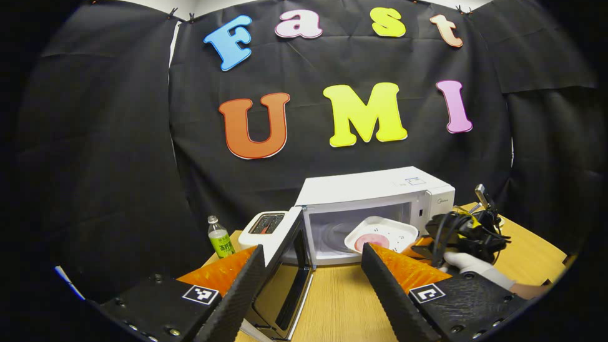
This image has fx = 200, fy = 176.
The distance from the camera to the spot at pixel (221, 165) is 773mm.
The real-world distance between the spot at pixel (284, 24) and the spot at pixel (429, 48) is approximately 705mm.
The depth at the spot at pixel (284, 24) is 679mm.
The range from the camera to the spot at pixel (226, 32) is 678mm.
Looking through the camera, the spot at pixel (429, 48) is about 642mm away.
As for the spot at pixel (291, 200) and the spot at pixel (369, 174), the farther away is the spot at pixel (291, 200).
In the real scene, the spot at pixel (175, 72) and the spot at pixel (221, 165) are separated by 562mm, point to point.
